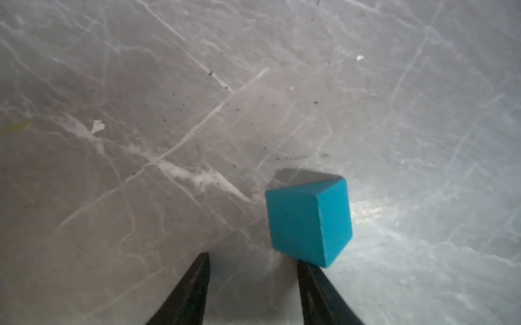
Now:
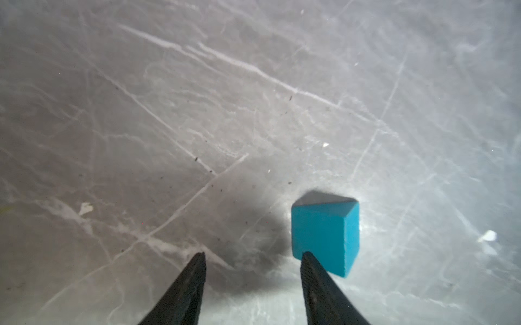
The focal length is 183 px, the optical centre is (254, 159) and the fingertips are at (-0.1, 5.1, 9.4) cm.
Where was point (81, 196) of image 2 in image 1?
[94, 113]
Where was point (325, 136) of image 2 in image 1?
[359, 47]
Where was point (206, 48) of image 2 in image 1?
out of view
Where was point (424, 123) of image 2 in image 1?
[489, 30]
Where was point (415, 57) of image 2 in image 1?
out of view
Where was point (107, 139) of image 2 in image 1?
[119, 52]
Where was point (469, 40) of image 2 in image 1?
out of view
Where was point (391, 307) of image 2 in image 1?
[441, 261]
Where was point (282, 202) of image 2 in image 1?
[307, 126]
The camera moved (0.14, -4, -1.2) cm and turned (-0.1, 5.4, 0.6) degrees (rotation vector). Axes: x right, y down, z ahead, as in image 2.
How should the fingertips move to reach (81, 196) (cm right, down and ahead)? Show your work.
Same point in image 1: (94, 113)
Lens distortion: small
Without the rotation = (94, 113) rotated by (0.1, -5.4, -0.6) degrees = (60, 110)
Parallax in y = 110 − 196 = -86 px
Pixels from centre = 110 − 159 = -49 px
Depth = (focal length × move down − pixels from centre × move ahead) / parallax = (183 × (-4) − (-49) × (-1.2)) / (-86) = (-732 − 58.8) / (-86) = -790.8 / (-86) = 9.2 cm
Right of the camera ≈ -8.7 cm
Down from the camera ≈ 1.7 cm
From the fingertips = (right, down, depth) − fingertips = (-8.7, 1.7, 9.2) − (-0.1, 5.1, 9.4) = (-8.6, -3.4, -0.2) cm
Would closing now pinch that exact spot? no
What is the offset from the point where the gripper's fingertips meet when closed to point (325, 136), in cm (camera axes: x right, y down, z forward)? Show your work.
Same point in image 1: (359, 47)
Lens distortion: small
Without the rotation = (359, 47) rotated by (0.1, -5.4, -0.6) degrees = (336, 51)
Parallax in y = 51 − 136 = -85 px
Pixels from centre = 51 − 159 = -108 px
Depth = (focal length × move down − pixels from centre × move ahead) / parallax = (183 × (-4) − (-108) × (-1.2)) / (-85) = (-732 − 129.6) / (-85) = -861.6 / (-85) = 10.1 cm
Right of the camera = (x − centre x) × depth / focal length = (325 − 254) × 10.1 / 183 = 3.9 cm
Down from the camera = (y − centre y) × depth / focal length = (136 − 159) × 10.1 / 183 = -1.3 cm
From the fingertips = (right, down, depth) − fingertips = (3.9, -1.3, 10.1) − (-0.1, 5.1, 9.4) = (4.0, -6.4, 0.7) cm
Would closing now pinch that exact spot? no
